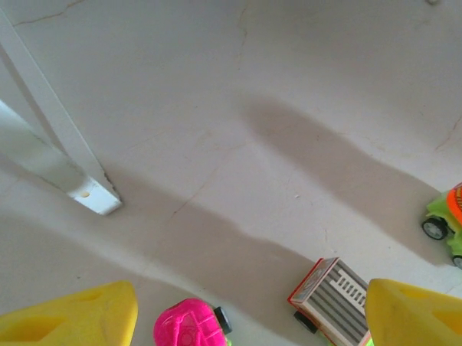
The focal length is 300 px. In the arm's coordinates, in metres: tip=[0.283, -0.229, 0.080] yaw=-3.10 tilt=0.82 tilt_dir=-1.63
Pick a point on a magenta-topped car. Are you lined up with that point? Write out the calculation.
Magenta-topped car: pixel (190, 335)
Going straight down, the gripper lands at: (236, 296)
Offset right in the picture ≈ -0.021 m
Offset up in the picture ≈ -0.014 m
Picture right, in the arm's axes = (cos(yaw), sin(yaw)) = (cos(-3.10), sin(-3.10)) = (-0.999, -0.042)
Picture up, in the arm's axes = (-sin(yaw), cos(yaw)) = (0.042, -0.999)
Move = offset right × picture right + offset up × picture up = -0.021 × (-0.999, -0.042) + (-0.014) × (0.042, -0.999) = (0.020, 0.015) m
New position = tip + move = (0.283, -0.229) + (0.020, 0.015) = (0.303, -0.214) m
Length of the move = √(0.020² + 0.015²) = 0.025 m
Lined up (within 0.02 m)? 0.025 ≥ 0.02, so no
